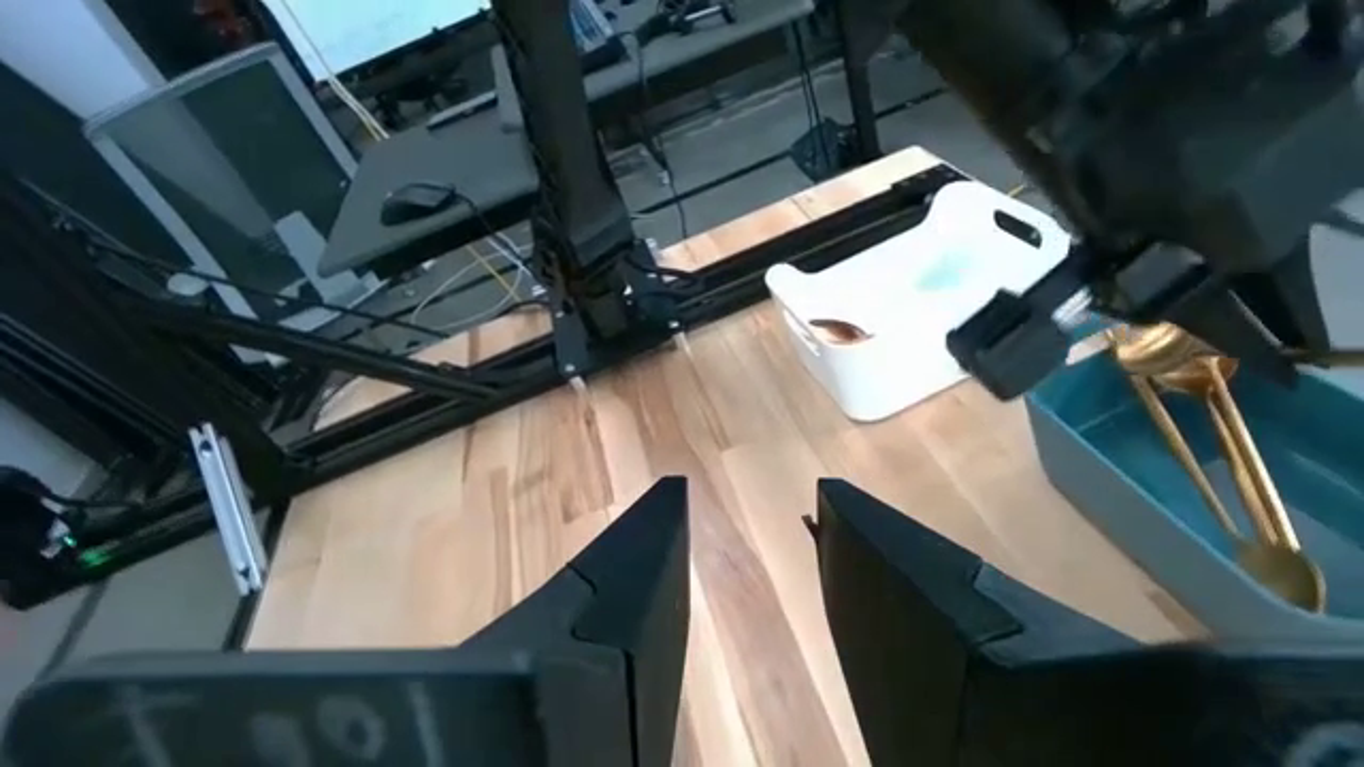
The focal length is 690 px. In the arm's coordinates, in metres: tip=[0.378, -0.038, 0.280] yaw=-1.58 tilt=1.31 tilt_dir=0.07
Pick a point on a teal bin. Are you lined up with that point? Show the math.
Teal bin: at (1088, 450)
Where the gripper would land if it went straight down: below the image
Error right in the image ≈ 0.131 m
Error up in the image ≈ 0.182 m
Image right, in the arm's axes = (cos(yaw), sin(yaw)) = (cos(-1.58), sin(-1.58)) = (-0.009, -1.000)
Image up, in the arm's axes = (-sin(yaw), cos(yaw)) = (1.000, -0.009)
Move = error right × image right + error up × image up = 0.131 × (-0.009, -1.000) + 0.182 × (1.000, -0.009) = (0.181, -0.133) m
Target = tip + move = (0.378, -0.038) + (0.181, -0.133) = (0.559, -0.171) m
Length of the move = √(0.181² + (-0.133)²) = 0.225 m
Lined up (within 0.02 m)? 0.225 ≥ 0.02, so no
